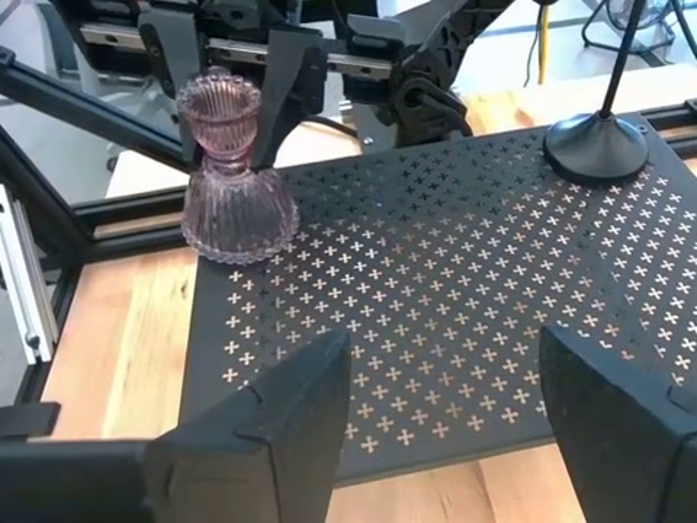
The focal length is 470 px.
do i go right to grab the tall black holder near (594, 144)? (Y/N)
Y
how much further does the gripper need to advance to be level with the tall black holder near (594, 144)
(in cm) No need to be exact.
22 cm
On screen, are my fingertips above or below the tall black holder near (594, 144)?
below
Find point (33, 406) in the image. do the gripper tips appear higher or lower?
higher
